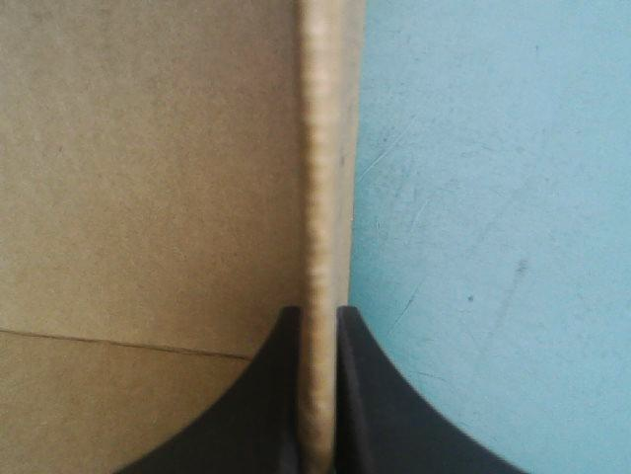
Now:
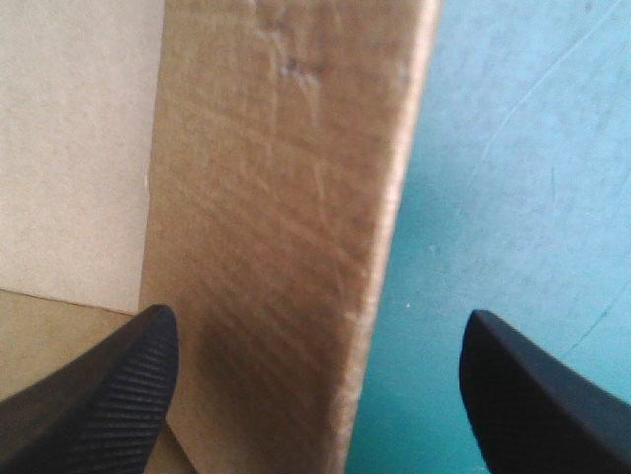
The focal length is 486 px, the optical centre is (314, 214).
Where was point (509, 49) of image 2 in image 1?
[348, 155]
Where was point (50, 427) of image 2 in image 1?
on the gripper
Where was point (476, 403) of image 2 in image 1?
on the gripper
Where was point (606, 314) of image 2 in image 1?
[411, 301]
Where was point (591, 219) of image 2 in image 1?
[396, 244]
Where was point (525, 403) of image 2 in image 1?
on the gripper
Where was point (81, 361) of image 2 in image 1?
on the gripper
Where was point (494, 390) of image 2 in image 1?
on the gripper
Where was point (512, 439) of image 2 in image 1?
on the gripper
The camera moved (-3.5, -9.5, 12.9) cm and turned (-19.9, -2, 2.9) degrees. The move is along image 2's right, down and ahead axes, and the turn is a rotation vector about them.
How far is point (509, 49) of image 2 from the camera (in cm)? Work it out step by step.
In image 1: (348, 155)
Lens distortion: small
Without the rotation = (348, 155) rotated by (19.9, 2, -2.9) degrees = (362, -35)
Parallax in x = 362 − 509 = -147 px
Pixels from centre = 362 − 314 = 48 px
Depth = (focal length × move right − pixels from centre × move ahead) / parallax = (486 × (-3.5) − 48 × 12.9) / (-147) = (-1701 − 619.2) / (-147) = -2320.2 / (-147) = 15.8 cm
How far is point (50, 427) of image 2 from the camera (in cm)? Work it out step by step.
In image 1: it moves with the camera, so can't triangulate
Depth by eye ≈ 6.9 cm
